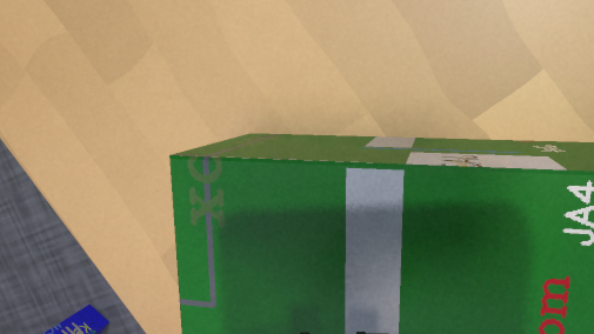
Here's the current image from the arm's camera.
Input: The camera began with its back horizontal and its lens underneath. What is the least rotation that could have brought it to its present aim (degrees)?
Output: 20°
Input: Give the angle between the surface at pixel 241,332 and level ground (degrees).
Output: 0°
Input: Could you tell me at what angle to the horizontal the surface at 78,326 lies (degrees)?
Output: 90°
